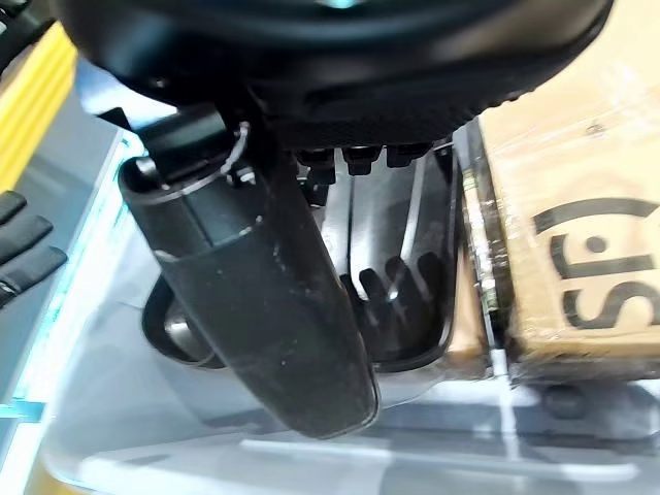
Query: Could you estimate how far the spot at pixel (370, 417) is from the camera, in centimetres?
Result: Maybe 9.0 centimetres.
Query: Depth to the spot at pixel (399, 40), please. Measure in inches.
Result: That's 1.7 inches.
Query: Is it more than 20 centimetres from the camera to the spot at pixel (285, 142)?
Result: nope
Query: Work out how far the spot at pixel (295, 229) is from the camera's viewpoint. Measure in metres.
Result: The depth is 0.061 metres.
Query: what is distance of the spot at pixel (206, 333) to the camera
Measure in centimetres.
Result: Approximately 6.4 centimetres.
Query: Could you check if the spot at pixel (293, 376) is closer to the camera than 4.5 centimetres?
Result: nope
